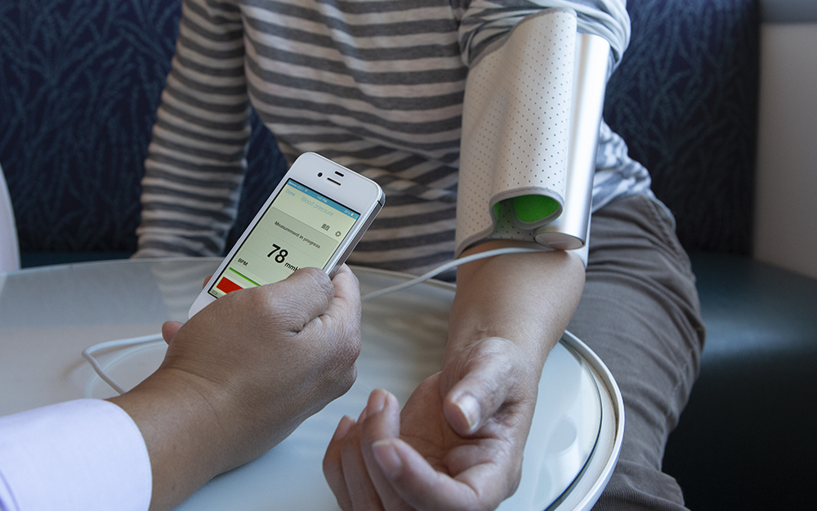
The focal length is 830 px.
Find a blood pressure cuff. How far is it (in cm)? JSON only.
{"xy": [526, 136], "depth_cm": 48.6}
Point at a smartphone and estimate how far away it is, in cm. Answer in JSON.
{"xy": [299, 228], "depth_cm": 46.2}
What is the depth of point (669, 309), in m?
0.618
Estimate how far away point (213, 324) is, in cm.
36.8
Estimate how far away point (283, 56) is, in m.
0.668
